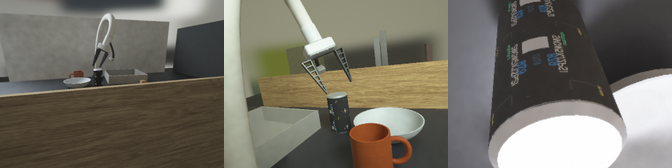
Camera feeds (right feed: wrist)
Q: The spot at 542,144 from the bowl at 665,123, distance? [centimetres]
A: 24 cm
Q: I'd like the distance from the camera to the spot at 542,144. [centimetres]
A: 11 cm
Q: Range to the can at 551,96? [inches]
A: 4 in
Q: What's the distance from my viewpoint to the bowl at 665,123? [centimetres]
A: 30 cm
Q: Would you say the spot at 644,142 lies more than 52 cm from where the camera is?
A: no
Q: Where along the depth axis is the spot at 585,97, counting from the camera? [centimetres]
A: 10 cm
